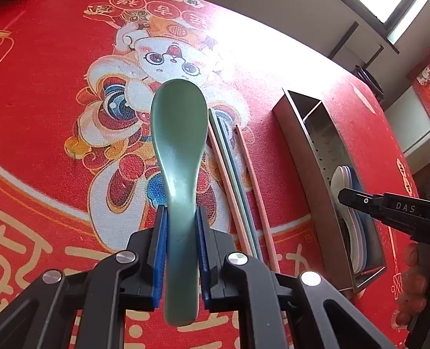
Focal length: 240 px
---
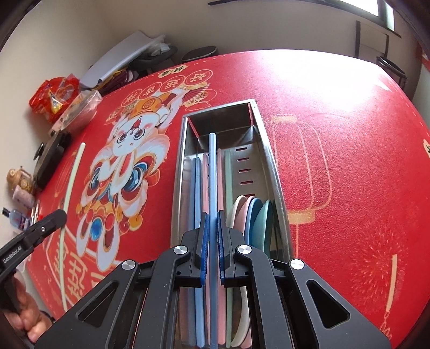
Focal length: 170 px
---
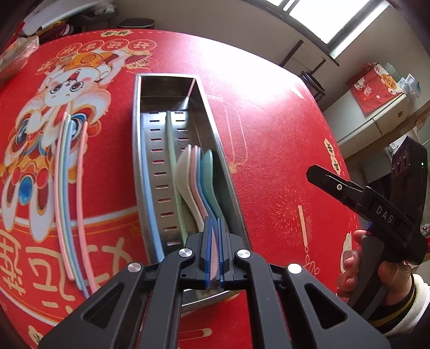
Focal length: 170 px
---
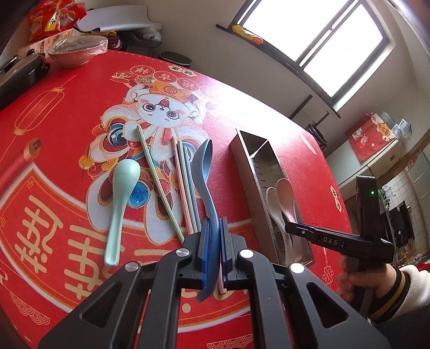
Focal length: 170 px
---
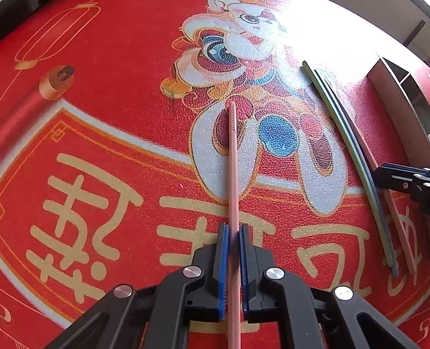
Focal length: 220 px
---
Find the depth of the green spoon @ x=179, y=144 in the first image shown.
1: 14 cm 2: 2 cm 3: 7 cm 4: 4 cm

1

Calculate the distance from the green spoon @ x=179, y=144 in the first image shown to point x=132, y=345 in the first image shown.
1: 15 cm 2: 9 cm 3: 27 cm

1

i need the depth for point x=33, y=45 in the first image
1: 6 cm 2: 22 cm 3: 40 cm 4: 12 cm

2

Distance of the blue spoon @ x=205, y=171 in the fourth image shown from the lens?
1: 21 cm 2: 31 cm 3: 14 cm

3

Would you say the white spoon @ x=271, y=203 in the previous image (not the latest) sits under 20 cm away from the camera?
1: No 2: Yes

1

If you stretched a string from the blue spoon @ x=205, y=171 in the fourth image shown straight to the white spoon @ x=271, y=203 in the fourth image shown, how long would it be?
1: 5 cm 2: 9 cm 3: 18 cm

3

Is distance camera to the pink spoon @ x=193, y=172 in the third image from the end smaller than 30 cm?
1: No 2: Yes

2

